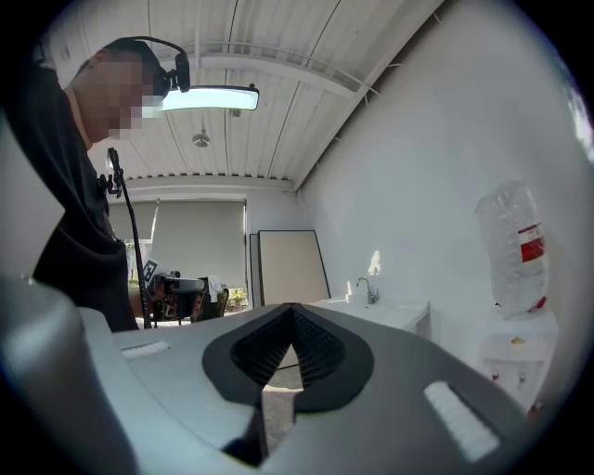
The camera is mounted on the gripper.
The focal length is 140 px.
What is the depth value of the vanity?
2.9 feet
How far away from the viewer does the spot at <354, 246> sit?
4.9 feet
